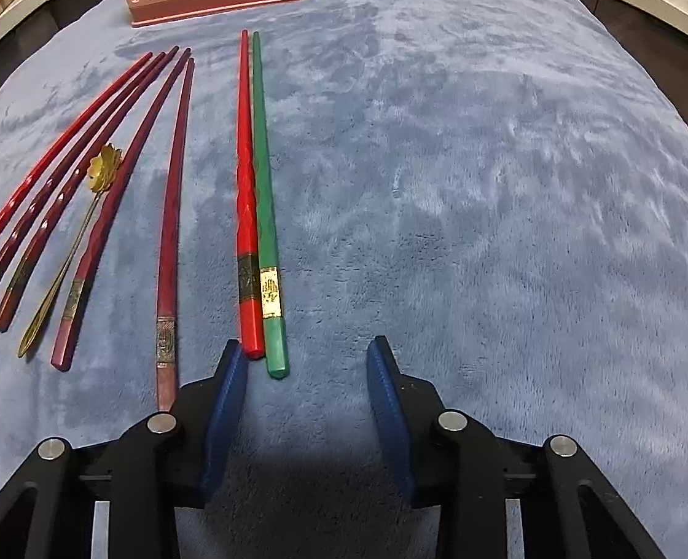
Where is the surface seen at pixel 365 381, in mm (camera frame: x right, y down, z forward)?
(7, 33, 121)

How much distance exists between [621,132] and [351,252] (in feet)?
0.622

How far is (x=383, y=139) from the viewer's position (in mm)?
171

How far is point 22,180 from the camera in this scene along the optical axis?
172 millimetres

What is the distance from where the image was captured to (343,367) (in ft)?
0.405

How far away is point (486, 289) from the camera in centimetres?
13.4

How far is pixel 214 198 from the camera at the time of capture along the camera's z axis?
15.9 cm

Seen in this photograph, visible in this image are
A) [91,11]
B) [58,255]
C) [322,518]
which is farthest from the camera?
[91,11]

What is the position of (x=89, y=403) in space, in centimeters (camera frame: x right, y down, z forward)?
(-9.4, 4.9, 11.5)

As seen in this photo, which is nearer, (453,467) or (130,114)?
(453,467)

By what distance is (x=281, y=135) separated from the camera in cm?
17.6

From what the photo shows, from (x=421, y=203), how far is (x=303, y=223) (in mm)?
49

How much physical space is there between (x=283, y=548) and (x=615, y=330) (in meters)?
0.143

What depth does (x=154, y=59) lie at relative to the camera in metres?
0.224

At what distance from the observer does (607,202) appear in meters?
0.151

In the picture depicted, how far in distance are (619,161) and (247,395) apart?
21.6 centimetres

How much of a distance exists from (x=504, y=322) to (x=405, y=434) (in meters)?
0.068

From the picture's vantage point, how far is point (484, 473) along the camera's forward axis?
0.210 feet

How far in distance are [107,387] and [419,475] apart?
0.114m

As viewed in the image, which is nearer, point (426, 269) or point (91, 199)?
point (426, 269)

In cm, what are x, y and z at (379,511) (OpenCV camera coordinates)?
(1.2, 7.1, 10.1)

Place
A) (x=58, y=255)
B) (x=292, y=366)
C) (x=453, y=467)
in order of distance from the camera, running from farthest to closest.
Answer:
(x=58, y=255), (x=292, y=366), (x=453, y=467)
